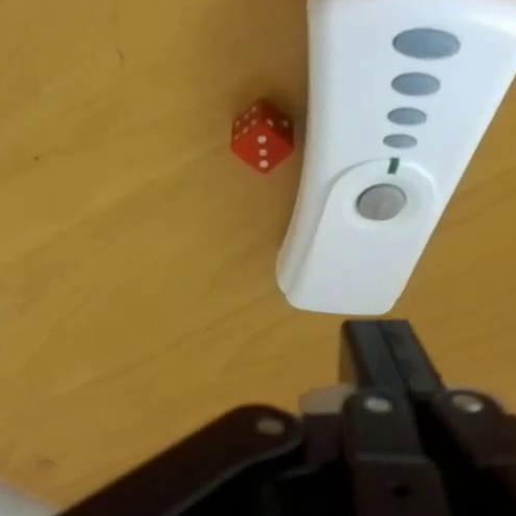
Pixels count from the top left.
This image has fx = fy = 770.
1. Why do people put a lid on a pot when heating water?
A lid keeps the heat in so the water boils faster.
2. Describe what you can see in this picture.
A small red die with white dots lies next to a long white device with grey ovals and a round button, with a dark gripper at the bottom of the view.
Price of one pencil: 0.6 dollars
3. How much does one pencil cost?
One pencil costs 0.6 dollars.
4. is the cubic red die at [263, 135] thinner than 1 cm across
no
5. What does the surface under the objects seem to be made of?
The surface seems to be made of wood.
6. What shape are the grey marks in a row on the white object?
The grey marks are oval.
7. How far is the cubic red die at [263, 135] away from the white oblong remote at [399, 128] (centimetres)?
Roughly 4.6 cm in a straight line.
